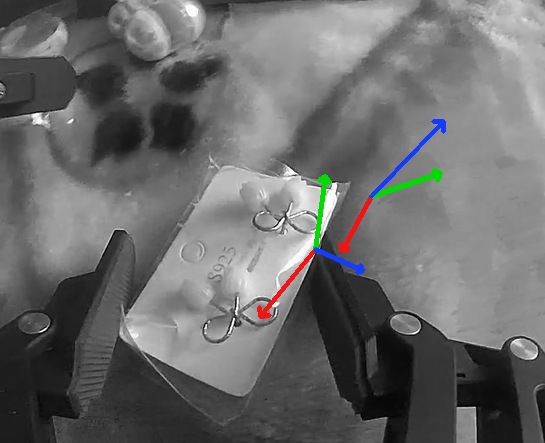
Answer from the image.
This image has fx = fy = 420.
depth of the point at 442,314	11.2 cm
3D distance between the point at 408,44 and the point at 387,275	10.1 cm
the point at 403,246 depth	12.3 cm
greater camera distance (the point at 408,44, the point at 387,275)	the point at 408,44
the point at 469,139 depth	13.6 cm
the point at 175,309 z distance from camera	10.6 cm
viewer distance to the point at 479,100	14.3 cm
